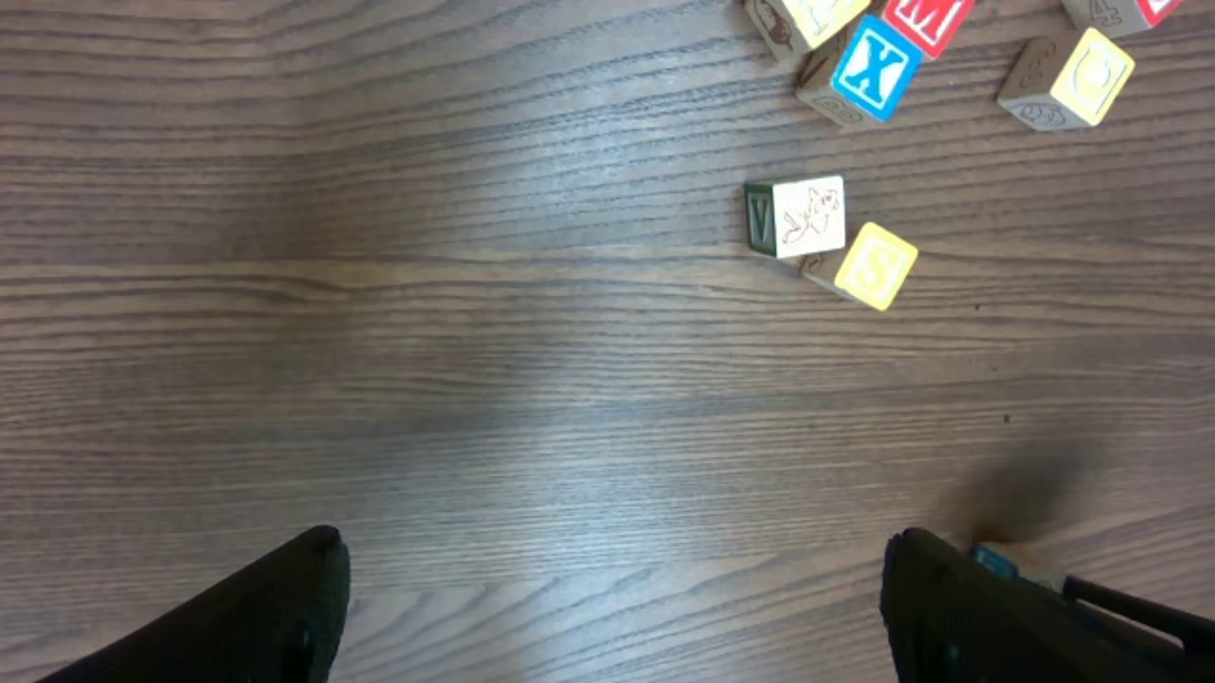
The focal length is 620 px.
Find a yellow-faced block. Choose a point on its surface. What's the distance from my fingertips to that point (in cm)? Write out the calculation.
Where the fingertips would meet: at (603, 561), depth ~ 9.5 cm
Yellow-faced block: at (874, 266), depth ~ 26.0 cm
Ahead = object depth - fingertip depth = 26.0 - 9.5 = 16.5 cm
Right of the fingertips ~ 11.3 cm
Down from the fingertips ~ -6.6 cm
Total distance = sqrt(ahead**2 + right**2 + down**2) = sqrt(16.5**2 + 11.3**2 + (-6.6)**2) = 21.1 cm
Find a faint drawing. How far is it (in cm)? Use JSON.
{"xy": [807, 215], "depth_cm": 25.0}
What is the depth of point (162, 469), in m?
0.26
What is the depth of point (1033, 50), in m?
0.27
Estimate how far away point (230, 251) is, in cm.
24.4
